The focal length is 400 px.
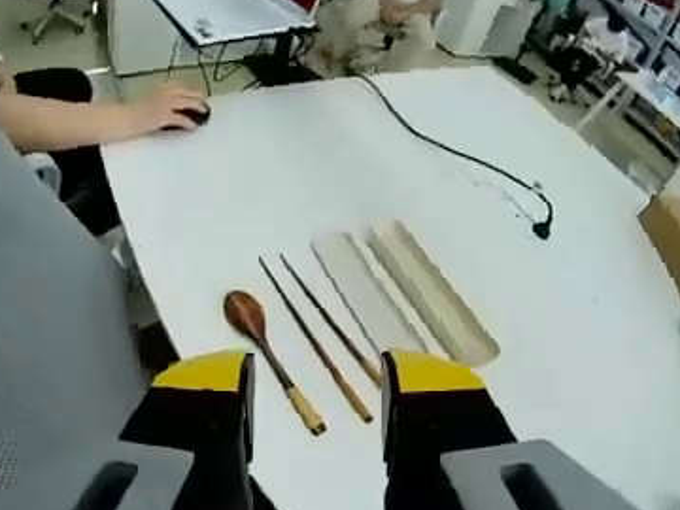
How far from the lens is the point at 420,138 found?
758 millimetres

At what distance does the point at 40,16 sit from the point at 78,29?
0.424m

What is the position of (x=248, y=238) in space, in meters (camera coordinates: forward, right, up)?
(0.499, -0.116, 0.019)

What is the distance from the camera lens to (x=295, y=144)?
0.647m

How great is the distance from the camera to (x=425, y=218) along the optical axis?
0.612 metres

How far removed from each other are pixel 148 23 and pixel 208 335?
2.147 metres

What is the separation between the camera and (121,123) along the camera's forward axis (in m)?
0.519

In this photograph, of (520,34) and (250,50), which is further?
(520,34)

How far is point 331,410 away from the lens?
0.389 m

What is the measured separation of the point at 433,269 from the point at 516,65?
445.6 centimetres

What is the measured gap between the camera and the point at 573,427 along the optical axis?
0.426 metres

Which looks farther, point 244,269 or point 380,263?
point 380,263

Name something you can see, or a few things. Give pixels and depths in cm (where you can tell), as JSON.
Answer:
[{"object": "chopsticks", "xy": [316, 346], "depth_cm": 43.0}, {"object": "case halves", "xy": [403, 286], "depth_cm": 50.8}, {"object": "spoon", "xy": [271, 354], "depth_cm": 40.8}, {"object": "black cable", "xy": [509, 178]}]

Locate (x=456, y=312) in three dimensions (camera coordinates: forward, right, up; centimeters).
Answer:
(48.8, 14.6, -7.6)

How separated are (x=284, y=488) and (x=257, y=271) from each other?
0.836 ft

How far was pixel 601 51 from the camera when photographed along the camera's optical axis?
3487 millimetres

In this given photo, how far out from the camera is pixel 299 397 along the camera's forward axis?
1.269ft

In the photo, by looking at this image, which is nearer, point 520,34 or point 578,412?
point 578,412
